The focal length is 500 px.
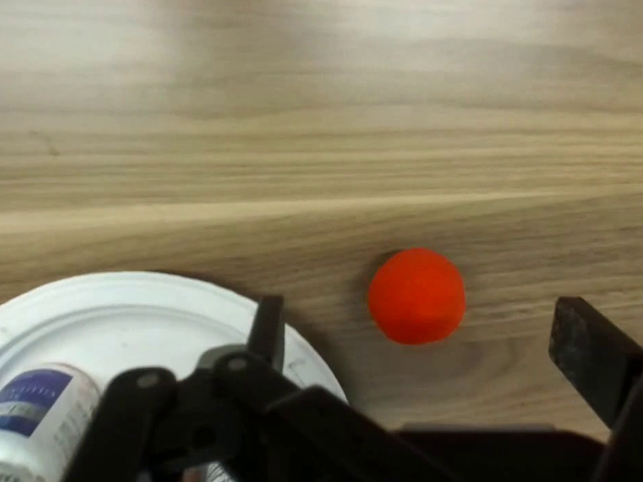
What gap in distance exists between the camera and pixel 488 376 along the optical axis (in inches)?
10.79

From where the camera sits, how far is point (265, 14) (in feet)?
0.743

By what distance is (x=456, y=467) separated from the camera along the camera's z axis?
8.5 cm

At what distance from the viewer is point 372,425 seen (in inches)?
3.47

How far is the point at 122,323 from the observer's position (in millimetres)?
251

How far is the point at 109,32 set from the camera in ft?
0.734

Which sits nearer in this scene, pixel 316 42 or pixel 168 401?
pixel 168 401

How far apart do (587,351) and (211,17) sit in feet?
0.652

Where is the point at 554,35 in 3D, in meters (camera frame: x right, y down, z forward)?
(0.110, -0.097, 0.236)

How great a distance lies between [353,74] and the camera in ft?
0.769

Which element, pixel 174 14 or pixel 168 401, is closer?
pixel 168 401

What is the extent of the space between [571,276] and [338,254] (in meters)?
0.124

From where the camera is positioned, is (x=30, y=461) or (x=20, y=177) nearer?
(x=30, y=461)

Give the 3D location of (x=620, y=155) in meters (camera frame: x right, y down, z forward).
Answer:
(0.150, -0.043, 0.251)

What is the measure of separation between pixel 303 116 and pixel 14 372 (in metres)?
0.189

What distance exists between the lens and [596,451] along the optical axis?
89 millimetres

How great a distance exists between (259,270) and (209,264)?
2.5 centimetres
